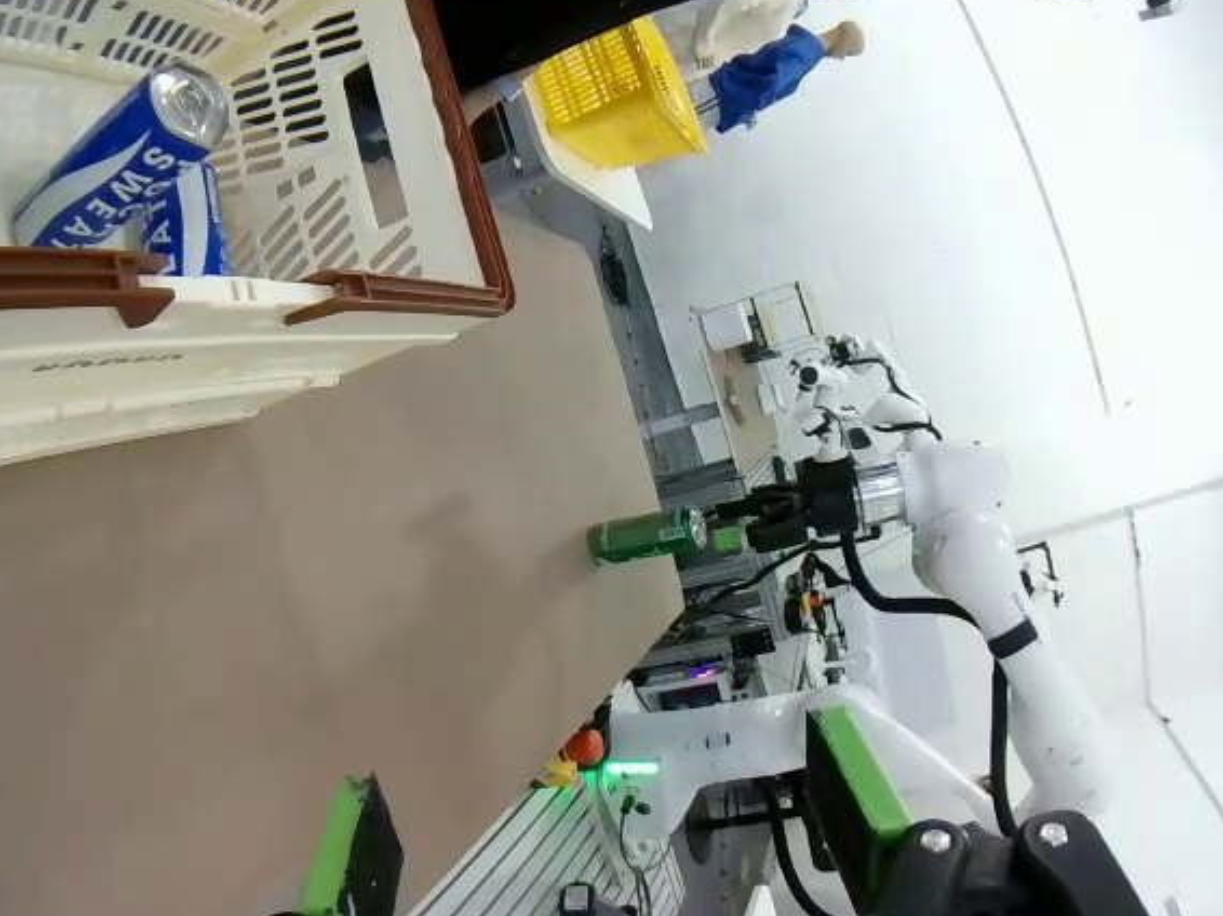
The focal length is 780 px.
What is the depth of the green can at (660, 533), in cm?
99.0
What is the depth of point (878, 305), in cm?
388.6
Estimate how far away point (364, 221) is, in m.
0.42
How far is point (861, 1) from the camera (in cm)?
344.7
